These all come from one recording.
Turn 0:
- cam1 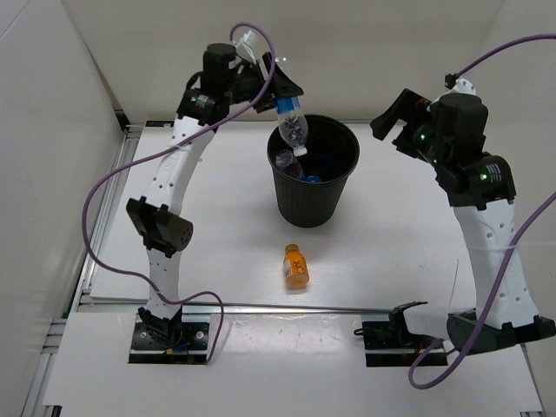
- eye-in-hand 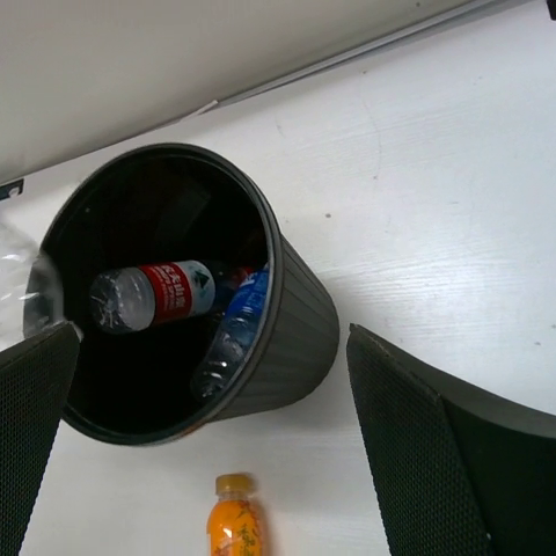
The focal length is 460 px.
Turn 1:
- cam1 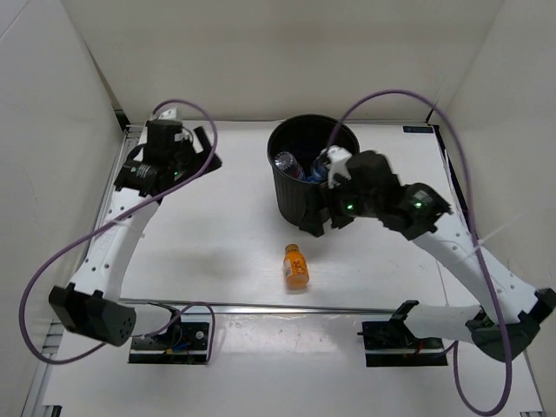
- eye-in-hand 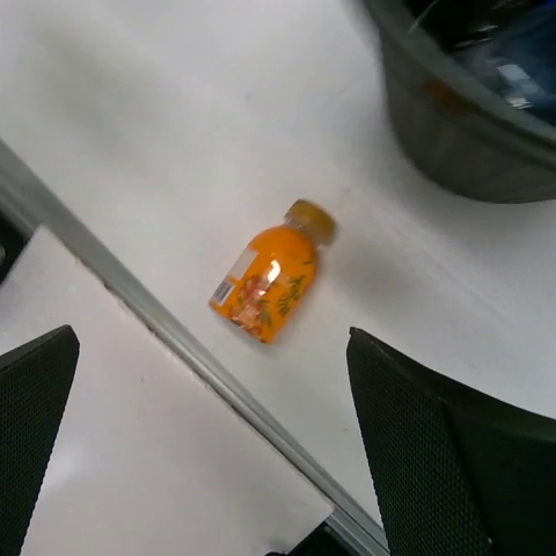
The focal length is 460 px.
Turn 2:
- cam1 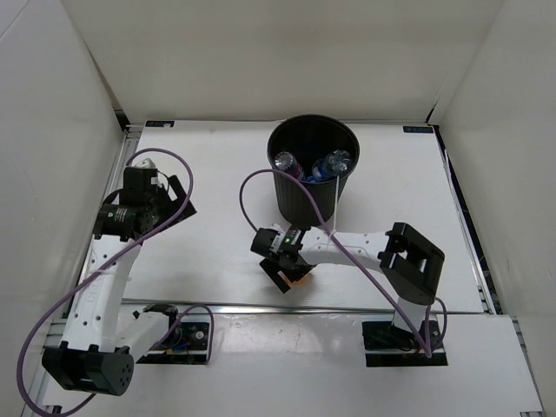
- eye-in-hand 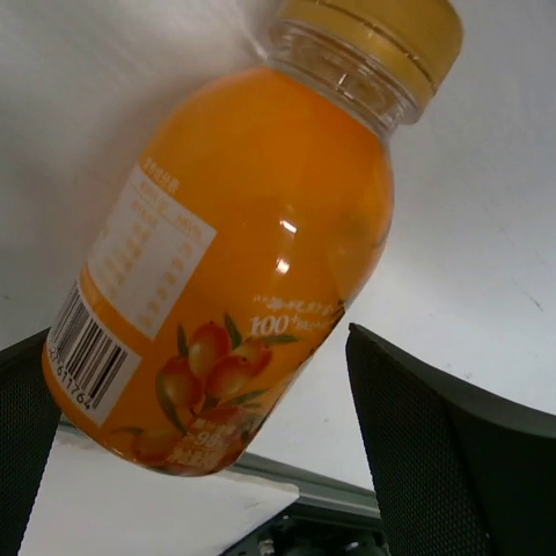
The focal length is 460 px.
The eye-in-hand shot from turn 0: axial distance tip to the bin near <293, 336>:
11.5cm.
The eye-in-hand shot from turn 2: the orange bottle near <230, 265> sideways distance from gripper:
Right 0.7cm.
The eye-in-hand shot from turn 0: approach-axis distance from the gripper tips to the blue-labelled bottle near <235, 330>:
18.0cm.
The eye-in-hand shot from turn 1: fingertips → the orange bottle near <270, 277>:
20.4cm.
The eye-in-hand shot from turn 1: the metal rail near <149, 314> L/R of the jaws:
Left.
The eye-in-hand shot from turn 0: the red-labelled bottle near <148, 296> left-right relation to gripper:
Left.
